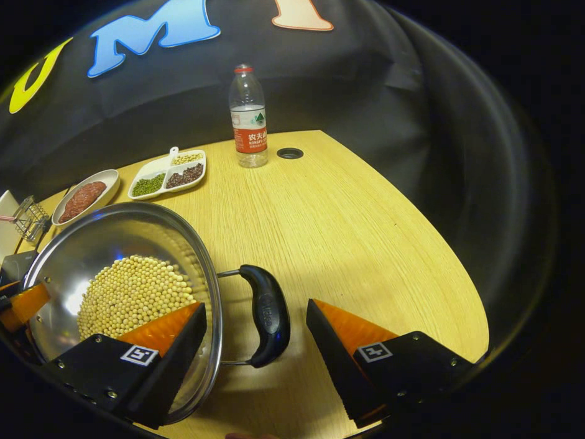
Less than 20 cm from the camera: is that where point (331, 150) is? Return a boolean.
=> false
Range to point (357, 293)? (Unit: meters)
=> 0.181 m
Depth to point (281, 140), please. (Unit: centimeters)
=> 45.2 cm
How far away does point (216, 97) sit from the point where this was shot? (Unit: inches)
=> 14.2 in
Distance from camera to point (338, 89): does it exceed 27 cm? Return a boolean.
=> true
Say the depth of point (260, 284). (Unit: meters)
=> 0.123 m
